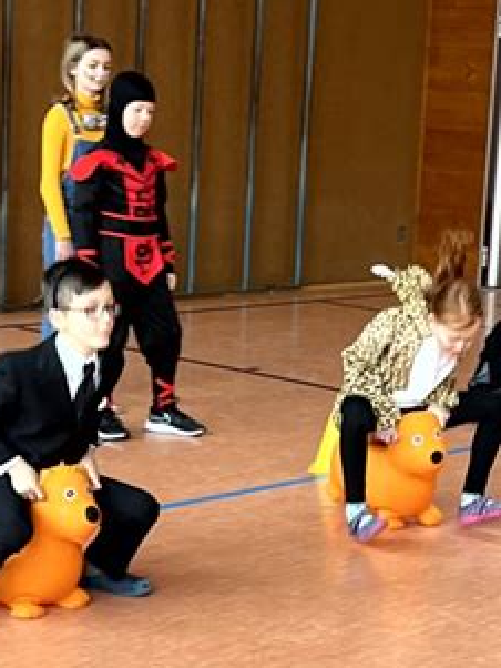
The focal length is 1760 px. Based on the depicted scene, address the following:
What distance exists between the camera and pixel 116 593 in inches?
171

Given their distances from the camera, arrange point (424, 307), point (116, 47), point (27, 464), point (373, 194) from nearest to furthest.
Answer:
point (27, 464)
point (424, 307)
point (116, 47)
point (373, 194)

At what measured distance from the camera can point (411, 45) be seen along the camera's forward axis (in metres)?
11.5

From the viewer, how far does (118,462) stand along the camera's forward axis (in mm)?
5762

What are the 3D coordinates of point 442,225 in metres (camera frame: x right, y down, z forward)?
(1.26, -0.71, 11.58)

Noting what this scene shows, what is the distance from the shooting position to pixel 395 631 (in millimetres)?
4135

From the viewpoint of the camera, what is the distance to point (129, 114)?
5936mm

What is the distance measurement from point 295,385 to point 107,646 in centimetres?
362

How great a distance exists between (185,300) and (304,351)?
1.79 meters

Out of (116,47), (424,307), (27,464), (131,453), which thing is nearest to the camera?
(27,464)

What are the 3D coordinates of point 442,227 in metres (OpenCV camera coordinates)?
(1.26, -0.70, 11.56)

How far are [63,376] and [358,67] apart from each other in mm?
7353

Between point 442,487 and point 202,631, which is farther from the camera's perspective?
point 442,487

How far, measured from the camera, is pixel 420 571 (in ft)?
15.3

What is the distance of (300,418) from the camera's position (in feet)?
22.1

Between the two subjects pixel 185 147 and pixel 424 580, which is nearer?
pixel 424 580

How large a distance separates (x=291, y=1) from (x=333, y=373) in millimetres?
3563

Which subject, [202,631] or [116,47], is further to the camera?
[116,47]

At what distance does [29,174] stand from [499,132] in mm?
3455

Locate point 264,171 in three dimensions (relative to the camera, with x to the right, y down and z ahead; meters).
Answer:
(0.09, -0.97, 10.67)

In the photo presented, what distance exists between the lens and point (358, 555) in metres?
4.80

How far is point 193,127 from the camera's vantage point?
10.2 meters

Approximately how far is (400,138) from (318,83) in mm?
908
